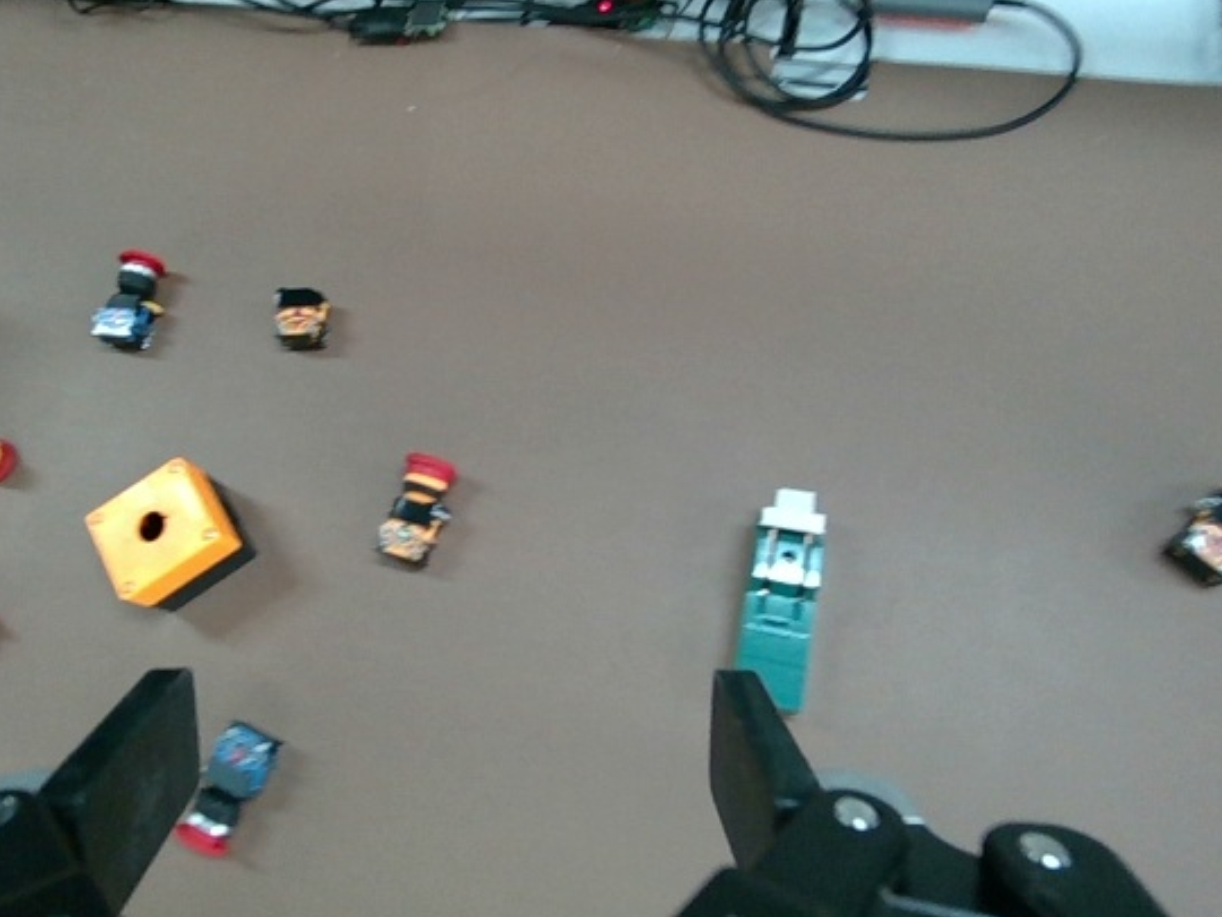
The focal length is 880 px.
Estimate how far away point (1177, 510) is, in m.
0.573
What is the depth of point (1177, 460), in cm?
58.4
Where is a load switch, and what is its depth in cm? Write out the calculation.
Location: (781, 603)
Endpoints: (742, 594), (818, 605)
Size in pixels = √((818 − 742)² + (605 − 594)²) = 77 px
Real size ≈ 4.7 cm
Distance = focal length × real size / size in pixels = 880 × 4.7 / 77 = 53.7 cm
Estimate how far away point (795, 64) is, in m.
0.742
